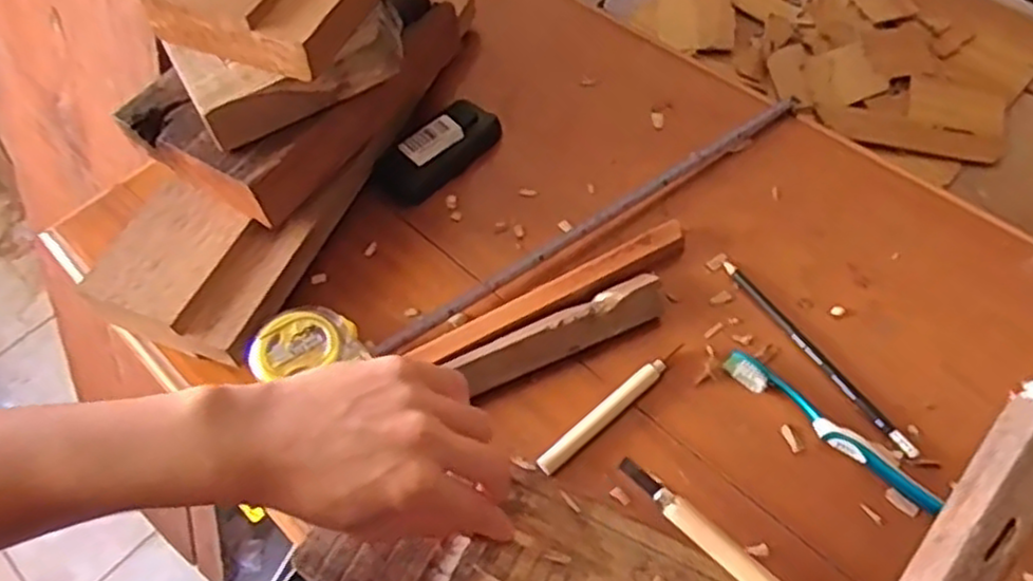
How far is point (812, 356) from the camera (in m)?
0.51
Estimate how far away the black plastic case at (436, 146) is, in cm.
62.0
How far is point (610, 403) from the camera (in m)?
0.49
